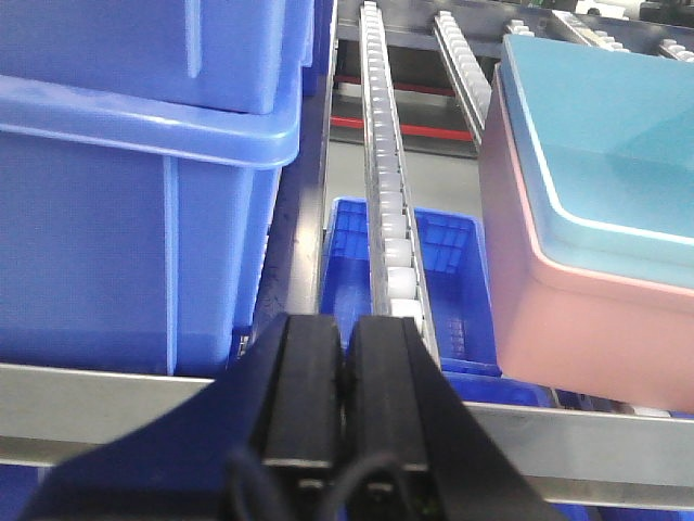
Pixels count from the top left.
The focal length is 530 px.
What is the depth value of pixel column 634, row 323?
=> 293 mm
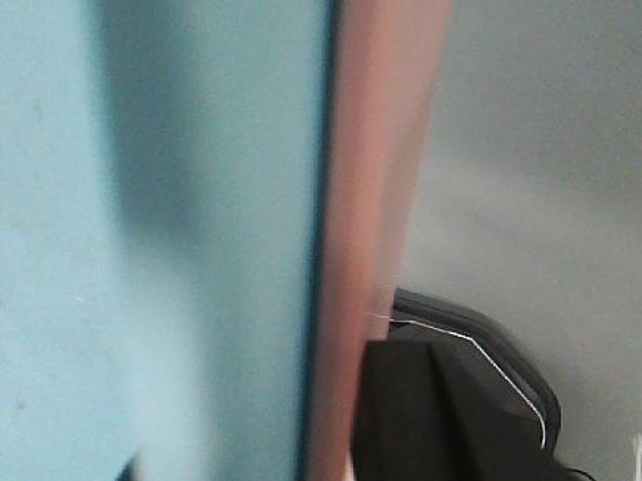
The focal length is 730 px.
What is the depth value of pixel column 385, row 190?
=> 104 mm
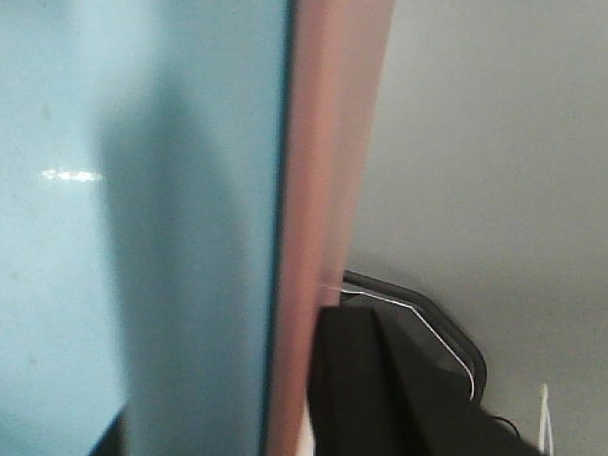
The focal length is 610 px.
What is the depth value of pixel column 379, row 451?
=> 87 mm
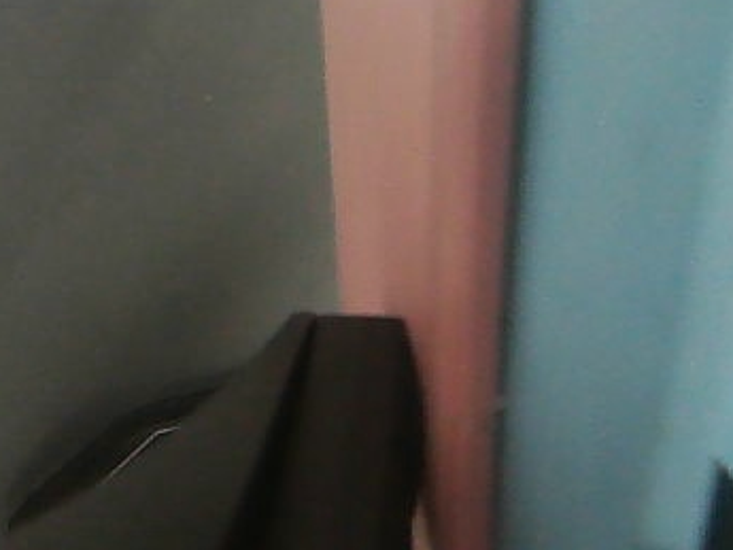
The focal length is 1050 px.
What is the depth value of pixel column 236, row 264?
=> 1099 mm
